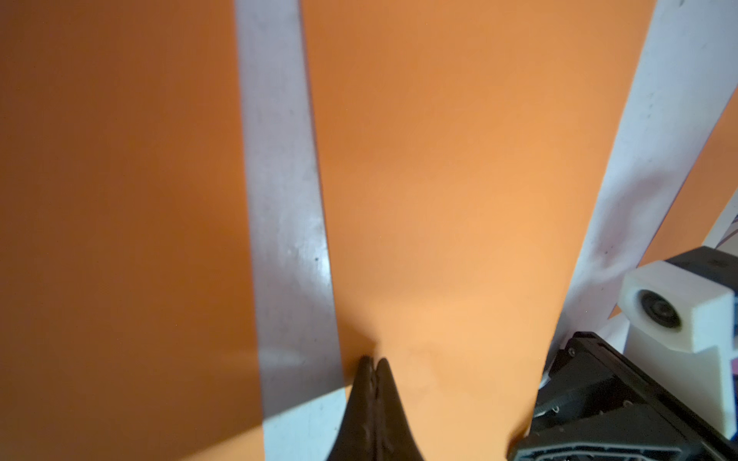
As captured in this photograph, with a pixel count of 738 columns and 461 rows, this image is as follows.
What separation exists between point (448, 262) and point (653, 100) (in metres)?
0.120

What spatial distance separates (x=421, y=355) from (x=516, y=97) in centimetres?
9.1

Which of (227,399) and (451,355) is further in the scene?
(451,355)

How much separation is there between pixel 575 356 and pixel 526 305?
0.318 ft

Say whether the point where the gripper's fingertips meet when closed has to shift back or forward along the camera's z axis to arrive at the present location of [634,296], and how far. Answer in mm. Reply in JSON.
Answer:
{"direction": "forward", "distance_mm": 55}

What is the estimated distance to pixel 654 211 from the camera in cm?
17.8

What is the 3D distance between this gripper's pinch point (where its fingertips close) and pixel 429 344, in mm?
26

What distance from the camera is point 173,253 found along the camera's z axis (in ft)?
0.169

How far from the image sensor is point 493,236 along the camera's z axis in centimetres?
9.3

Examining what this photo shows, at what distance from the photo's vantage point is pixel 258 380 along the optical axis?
0.073 m

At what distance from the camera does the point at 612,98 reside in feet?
0.312

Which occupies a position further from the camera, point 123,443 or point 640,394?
point 640,394

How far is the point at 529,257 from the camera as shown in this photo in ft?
0.359

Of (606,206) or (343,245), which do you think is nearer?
(343,245)

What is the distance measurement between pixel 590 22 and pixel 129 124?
11.5 centimetres

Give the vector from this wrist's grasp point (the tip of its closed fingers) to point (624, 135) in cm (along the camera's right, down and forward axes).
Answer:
(11.1, -8.8, 1.7)

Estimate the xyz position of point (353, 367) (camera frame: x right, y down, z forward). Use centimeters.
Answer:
(-0.6, 4.6, 9.0)

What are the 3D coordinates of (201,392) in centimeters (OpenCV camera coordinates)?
(-4.3, 3.9, 6.6)

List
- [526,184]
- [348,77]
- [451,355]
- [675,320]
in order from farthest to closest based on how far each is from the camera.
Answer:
[675,320] > [451,355] > [526,184] > [348,77]

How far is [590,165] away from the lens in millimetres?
105

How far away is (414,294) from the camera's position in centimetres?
8.9

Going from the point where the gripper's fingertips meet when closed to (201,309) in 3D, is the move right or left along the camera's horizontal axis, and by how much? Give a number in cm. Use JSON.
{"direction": "left", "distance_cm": 3.8}

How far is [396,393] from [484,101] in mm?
80

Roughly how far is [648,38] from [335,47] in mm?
120

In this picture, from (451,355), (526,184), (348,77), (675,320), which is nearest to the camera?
(348,77)

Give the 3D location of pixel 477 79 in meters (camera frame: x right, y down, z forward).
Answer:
(0.027, -0.035, 0.065)

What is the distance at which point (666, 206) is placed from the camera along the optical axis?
0.186 meters
